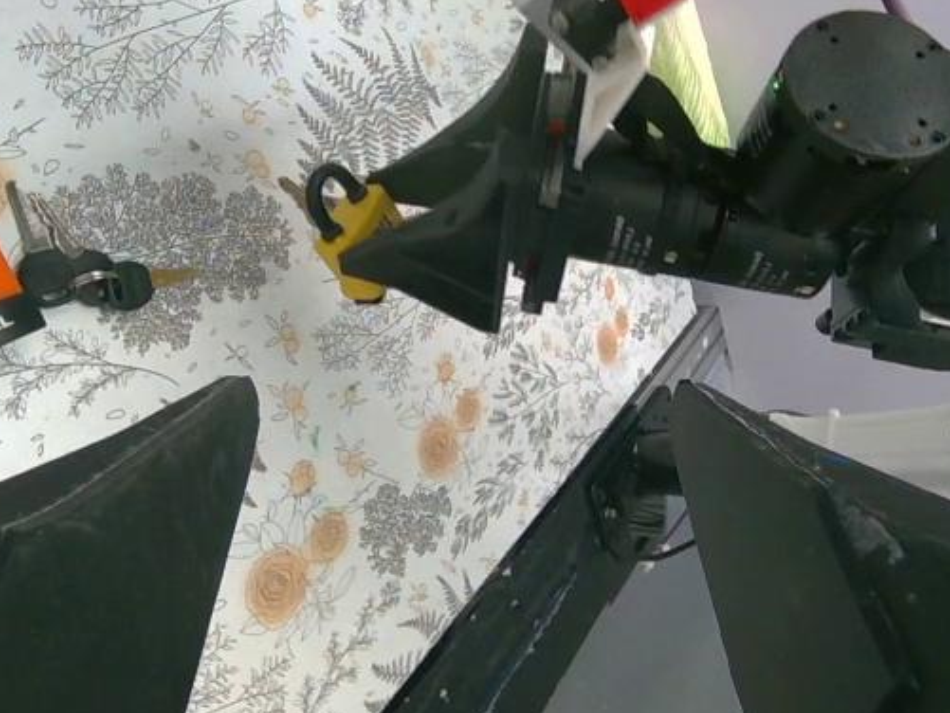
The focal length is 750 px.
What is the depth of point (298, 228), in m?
0.424
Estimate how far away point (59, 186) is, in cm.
32.0
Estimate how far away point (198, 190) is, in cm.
37.4
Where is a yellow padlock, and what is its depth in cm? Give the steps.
Location: (365, 213)
Endpoints: (318, 253), (395, 205)
Size in pixels = sqrt((395 - 318)**2 + (253 - 205)**2) = 91 px
True size ~ 4.3 cm
Depth = focal length * true size / size in pixels = 750 * 4.3 / 91 = 35.4 cm
